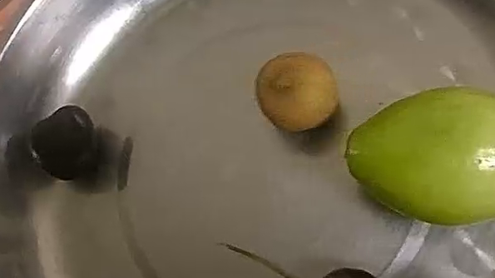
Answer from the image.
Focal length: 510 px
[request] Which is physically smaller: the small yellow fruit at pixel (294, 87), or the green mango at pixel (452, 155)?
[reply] The small yellow fruit
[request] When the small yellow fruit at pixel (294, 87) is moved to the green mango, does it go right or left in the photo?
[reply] Right
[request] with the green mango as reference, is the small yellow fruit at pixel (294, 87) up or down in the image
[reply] Up
